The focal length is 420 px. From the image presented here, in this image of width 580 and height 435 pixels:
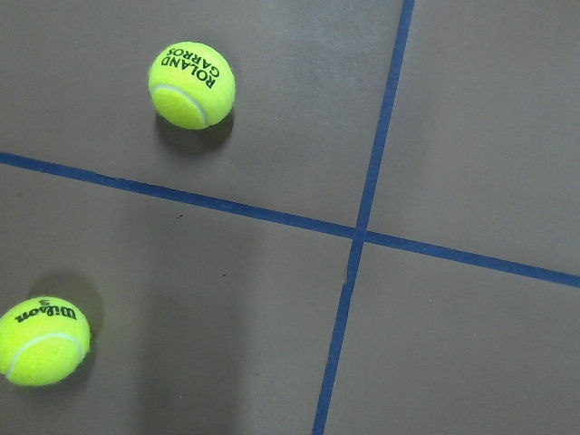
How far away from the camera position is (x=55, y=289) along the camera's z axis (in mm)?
368

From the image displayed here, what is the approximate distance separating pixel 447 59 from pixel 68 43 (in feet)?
1.12

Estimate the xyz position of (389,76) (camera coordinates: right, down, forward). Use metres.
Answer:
(0.088, -0.125, 0.376)

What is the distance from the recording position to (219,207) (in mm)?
371

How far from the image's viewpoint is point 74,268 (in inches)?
14.52

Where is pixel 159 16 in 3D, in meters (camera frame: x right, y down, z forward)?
(-0.119, -0.180, 0.377)

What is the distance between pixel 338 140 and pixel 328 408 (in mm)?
236

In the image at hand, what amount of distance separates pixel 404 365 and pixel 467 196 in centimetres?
16.0

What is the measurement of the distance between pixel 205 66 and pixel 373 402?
31.2 cm

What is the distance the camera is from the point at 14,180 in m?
0.37

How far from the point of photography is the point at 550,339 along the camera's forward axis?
0.37m

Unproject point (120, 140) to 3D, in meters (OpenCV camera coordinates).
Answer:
(-0.151, -0.068, 0.373)

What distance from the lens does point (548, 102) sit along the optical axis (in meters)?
0.38

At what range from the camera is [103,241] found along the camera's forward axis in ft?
1.21

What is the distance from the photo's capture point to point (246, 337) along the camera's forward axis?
1.205ft

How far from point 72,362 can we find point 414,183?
31.6cm

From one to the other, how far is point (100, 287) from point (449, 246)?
0.31m

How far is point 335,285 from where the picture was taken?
1.212ft
